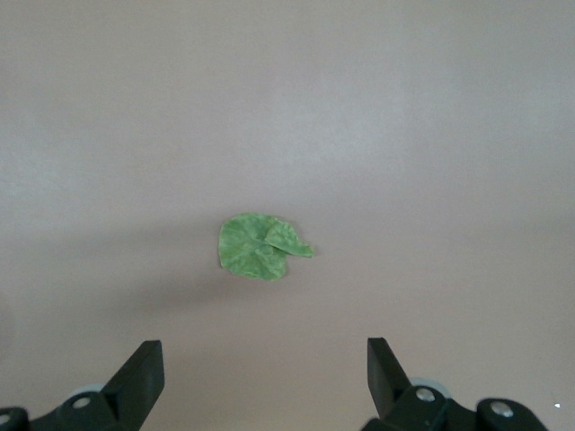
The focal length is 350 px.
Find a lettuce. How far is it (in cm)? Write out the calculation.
Pixel: (258, 247)
Edge pixels: (219, 239), (313, 255)
Apparent size = √((313 − 219)² + (255 − 239)²) = 95 px
Real size ≈ 14.5 cm
Depth = focal length × real size ÷ apparent size = 350 × 14.5 ÷ 95 = 53.4 cm
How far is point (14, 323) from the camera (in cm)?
52.6
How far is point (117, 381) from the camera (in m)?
0.116
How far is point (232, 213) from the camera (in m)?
0.524
